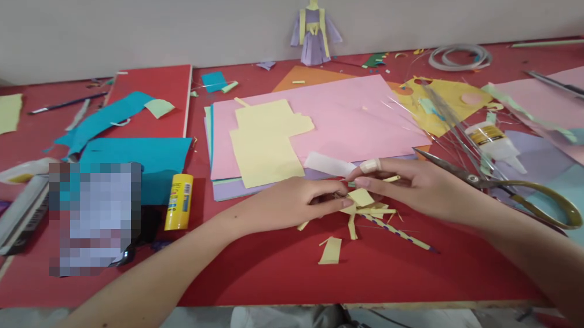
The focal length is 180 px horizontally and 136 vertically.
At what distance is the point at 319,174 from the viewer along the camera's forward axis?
25.5 centimetres

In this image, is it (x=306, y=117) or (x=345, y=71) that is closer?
(x=306, y=117)

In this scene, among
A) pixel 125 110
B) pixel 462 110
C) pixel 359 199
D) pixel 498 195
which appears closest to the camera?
pixel 359 199

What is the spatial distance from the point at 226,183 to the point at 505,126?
0.433m

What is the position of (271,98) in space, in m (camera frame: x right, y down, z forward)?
(-0.036, -0.157, 0.347)

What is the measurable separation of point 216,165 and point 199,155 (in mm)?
48

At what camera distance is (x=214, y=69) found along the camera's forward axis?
1.389 feet

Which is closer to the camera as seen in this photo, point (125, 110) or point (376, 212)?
point (376, 212)

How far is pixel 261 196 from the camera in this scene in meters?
0.176

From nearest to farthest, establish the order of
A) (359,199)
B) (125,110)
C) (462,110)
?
(359,199) < (462,110) < (125,110)

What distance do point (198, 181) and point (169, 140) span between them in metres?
0.112

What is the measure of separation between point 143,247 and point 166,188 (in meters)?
0.102

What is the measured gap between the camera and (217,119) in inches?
13.17

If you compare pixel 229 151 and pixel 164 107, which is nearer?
pixel 229 151

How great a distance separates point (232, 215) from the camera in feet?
0.549

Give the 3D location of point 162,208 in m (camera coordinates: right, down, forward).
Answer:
(-0.183, 0.084, 0.254)

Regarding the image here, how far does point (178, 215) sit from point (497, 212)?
0.330 metres

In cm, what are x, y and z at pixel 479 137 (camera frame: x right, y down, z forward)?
(26.3, -4.8, 25.5)

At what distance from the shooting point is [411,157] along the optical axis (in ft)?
0.855

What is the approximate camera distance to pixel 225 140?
1.010 ft

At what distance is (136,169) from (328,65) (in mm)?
418

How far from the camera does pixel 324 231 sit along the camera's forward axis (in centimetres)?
21.3

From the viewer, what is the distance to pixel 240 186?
10.10 inches
